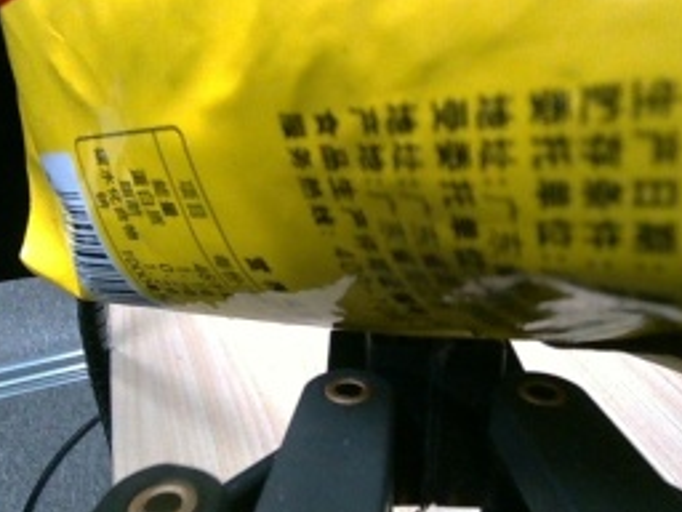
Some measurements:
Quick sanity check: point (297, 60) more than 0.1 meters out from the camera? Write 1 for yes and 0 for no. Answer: 0
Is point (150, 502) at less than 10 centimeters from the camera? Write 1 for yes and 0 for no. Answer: 1
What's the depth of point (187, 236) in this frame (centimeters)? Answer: Point (187, 236) sits about 8.0 centimeters away.
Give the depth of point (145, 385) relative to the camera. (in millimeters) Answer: Depth: 249 millimeters.
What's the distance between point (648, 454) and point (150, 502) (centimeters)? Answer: Estimated: 20.9 centimeters.
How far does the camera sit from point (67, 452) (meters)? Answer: Estimated at 1.010 meters.
